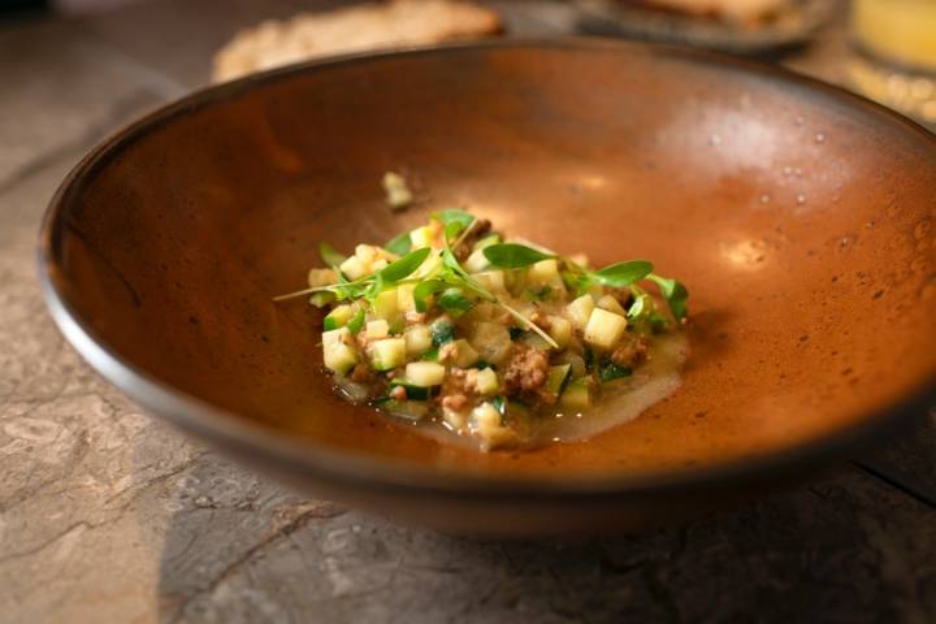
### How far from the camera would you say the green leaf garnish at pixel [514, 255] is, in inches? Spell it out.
Fourteen inches.

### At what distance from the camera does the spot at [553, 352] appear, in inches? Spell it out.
Thirteen inches.

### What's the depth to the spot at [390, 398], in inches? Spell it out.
Thirteen inches.

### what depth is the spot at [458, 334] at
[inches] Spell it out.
Thirteen inches.

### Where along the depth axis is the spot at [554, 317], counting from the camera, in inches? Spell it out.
Fourteen inches.

